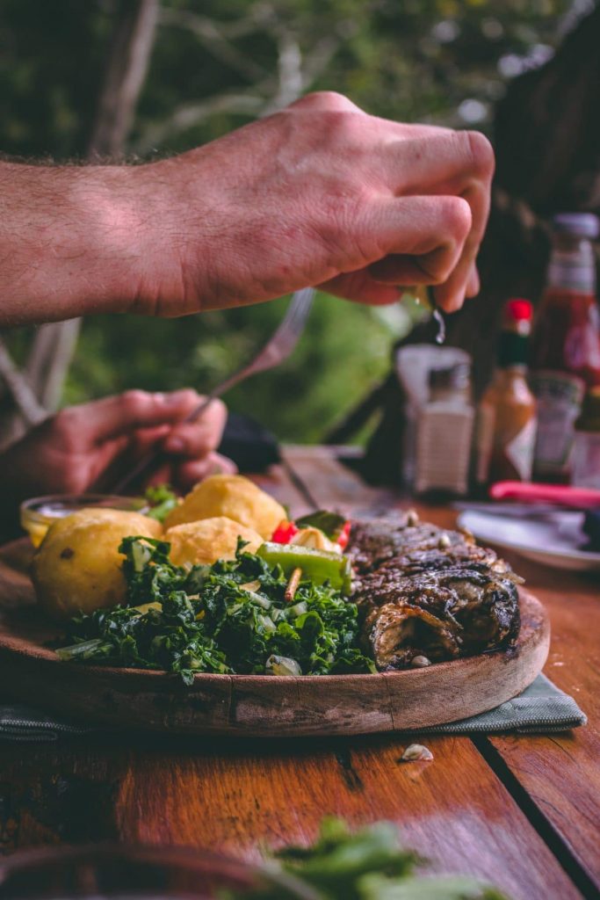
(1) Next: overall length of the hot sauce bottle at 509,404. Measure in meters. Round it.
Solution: 0.12 meters
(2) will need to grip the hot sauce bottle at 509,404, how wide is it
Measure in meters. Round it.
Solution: 0.04 meters
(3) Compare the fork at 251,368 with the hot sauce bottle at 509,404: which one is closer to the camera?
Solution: the fork
